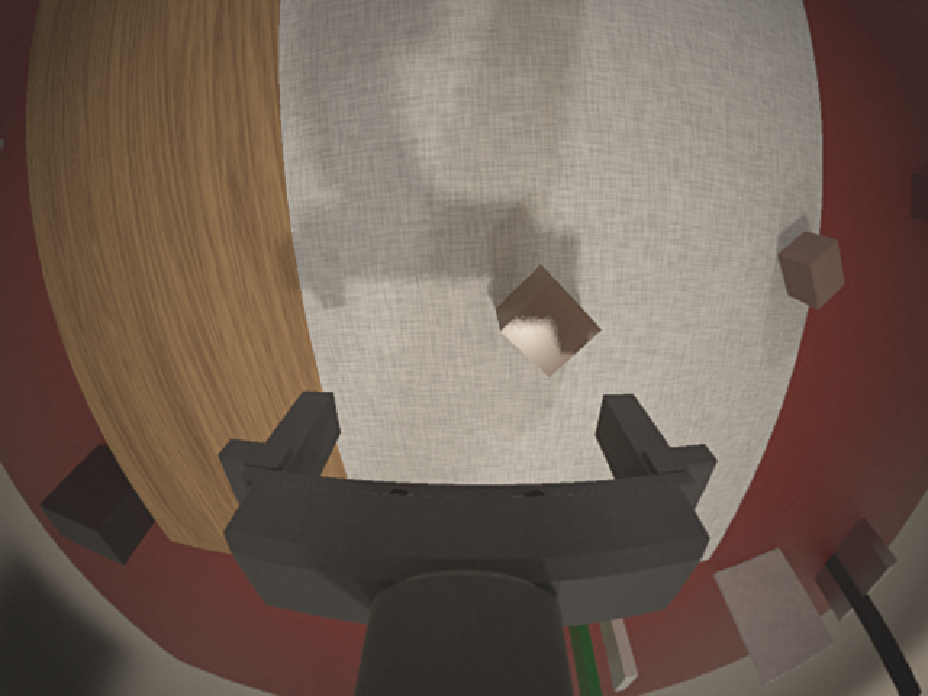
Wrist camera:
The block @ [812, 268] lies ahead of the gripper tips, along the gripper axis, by 4.8 centimeters.
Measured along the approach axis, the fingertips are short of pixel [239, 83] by 8.0 centimeters.
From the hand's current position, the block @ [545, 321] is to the right.
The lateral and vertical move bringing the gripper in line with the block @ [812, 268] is 21.5 centimeters right and 6.4 centimeters up.
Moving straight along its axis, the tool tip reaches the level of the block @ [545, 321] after 4.6 centimeters.
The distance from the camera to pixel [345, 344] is 22.3 centimeters.
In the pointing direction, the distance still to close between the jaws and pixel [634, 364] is 8.3 centimeters.
